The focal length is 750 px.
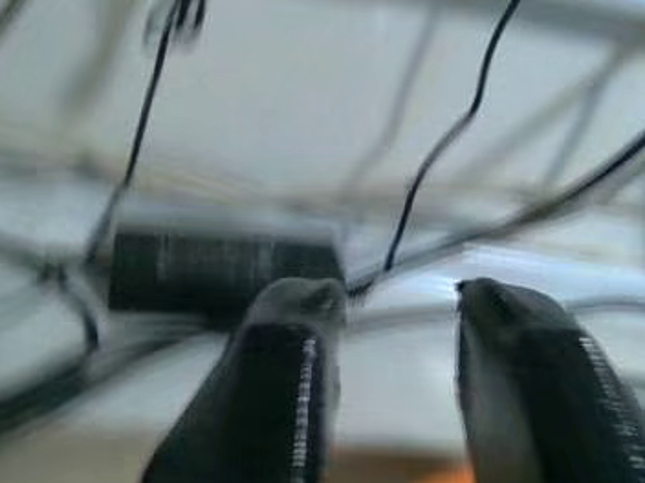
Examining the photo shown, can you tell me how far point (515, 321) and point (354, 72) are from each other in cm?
34.3

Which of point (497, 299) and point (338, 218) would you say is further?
point (338, 218)

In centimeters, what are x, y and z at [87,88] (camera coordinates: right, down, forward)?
(-12.9, -8.4, 41.1)

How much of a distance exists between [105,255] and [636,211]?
32.7 centimetres

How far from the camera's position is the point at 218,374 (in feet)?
0.24

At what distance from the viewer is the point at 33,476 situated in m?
0.31

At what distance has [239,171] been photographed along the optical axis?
1.451ft

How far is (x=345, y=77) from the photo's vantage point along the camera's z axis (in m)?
0.41

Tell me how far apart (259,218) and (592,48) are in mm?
212

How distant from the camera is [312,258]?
43.1 cm

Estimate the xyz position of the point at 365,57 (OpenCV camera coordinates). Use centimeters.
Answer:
(2.4, -10.0, 40.7)

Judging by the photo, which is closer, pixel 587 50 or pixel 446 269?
pixel 587 50

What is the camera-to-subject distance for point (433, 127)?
42.7 centimetres

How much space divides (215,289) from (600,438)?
13.93 inches

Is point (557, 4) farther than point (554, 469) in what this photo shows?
Yes

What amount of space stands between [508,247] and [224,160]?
18.9cm

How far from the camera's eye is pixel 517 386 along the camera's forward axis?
2.81 inches

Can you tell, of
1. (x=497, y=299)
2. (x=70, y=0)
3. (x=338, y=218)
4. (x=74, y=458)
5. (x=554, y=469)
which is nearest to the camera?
(x=554, y=469)

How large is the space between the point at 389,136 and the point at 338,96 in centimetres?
3.9

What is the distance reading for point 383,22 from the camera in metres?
0.40

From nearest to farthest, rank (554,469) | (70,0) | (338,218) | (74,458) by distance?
(554,469), (74,458), (70,0), (338,218)

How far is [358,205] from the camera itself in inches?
17.75

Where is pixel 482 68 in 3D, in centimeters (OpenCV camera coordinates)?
(8.3, -8.9, 38.3)
